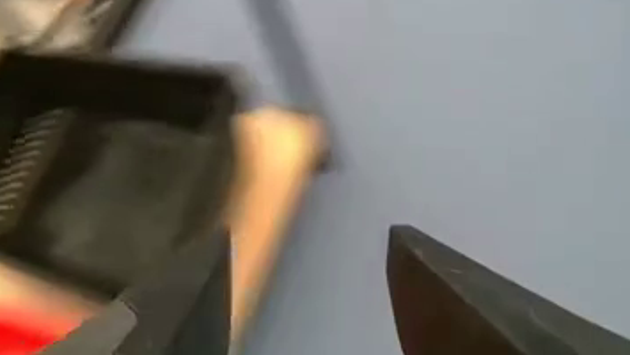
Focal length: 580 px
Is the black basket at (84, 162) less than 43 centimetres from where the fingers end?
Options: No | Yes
Yes
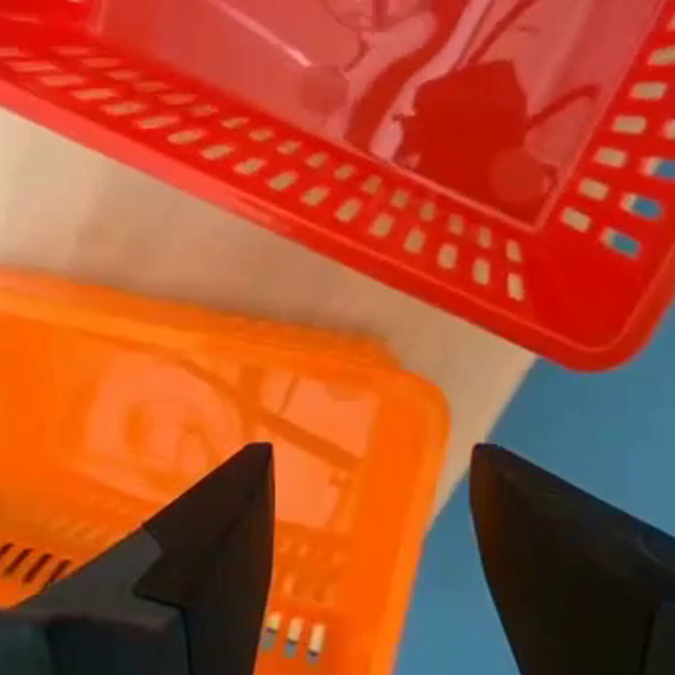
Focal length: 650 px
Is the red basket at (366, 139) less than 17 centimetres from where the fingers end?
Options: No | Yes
Yes
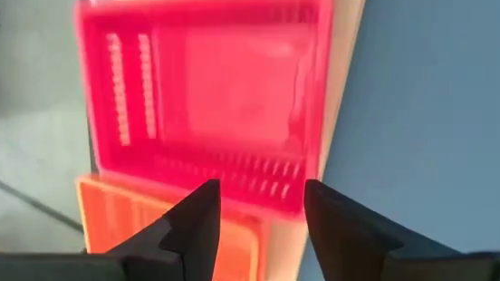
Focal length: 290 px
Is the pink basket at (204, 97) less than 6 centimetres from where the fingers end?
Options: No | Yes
No
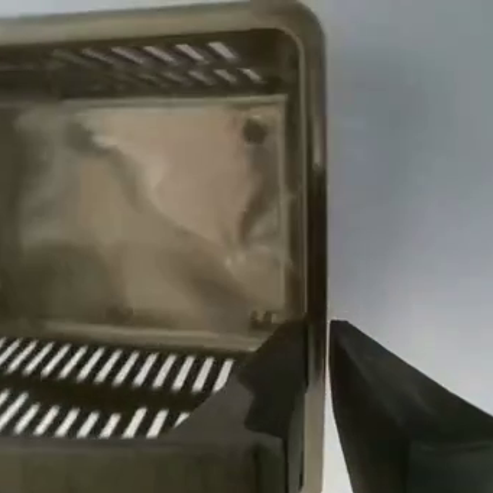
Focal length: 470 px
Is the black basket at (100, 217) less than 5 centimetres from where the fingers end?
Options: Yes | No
No
